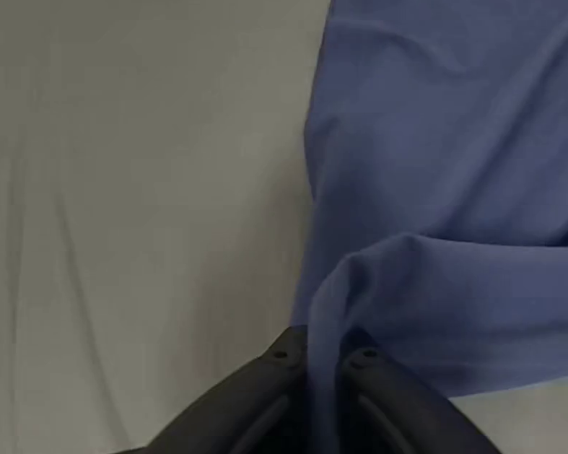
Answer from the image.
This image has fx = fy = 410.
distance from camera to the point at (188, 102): 22.4 cm
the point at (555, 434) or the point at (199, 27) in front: the point at (555, 434)
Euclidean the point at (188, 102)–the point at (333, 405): 18.6 cm
